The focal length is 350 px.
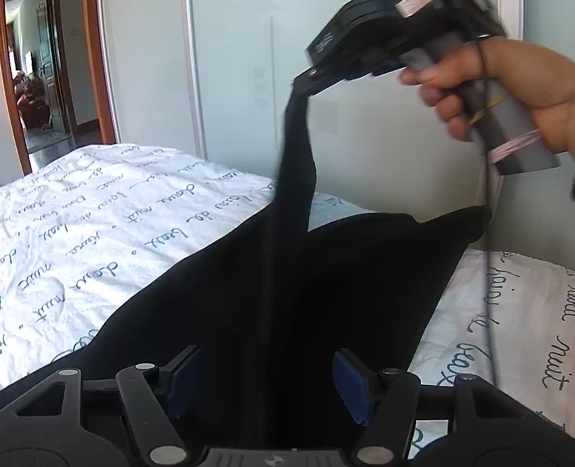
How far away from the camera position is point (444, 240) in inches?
10.92

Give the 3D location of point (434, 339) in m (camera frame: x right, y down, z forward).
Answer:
(0.094, 0.065, 0.203)

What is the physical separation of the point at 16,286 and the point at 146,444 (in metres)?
0.31

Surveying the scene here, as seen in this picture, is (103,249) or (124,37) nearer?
(103,249)

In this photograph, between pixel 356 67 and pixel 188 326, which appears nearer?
pixel 188 326

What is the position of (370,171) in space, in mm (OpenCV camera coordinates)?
(154, -116, 635)

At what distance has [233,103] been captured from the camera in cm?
80.7

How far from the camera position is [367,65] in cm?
23.6

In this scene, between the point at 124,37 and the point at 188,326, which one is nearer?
the point at 188,326

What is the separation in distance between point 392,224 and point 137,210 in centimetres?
26.6

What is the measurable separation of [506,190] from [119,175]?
1.902 feet

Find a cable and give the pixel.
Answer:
[488, 284]

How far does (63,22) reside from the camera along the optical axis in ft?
9.21

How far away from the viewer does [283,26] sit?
2.030 feet

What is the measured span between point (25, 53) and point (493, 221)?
4938 mm

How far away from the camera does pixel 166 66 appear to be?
0.96 metres

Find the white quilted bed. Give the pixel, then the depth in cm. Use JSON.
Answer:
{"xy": [40, 246], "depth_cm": 32.0}

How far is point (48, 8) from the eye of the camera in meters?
2.75

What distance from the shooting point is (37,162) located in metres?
2.73
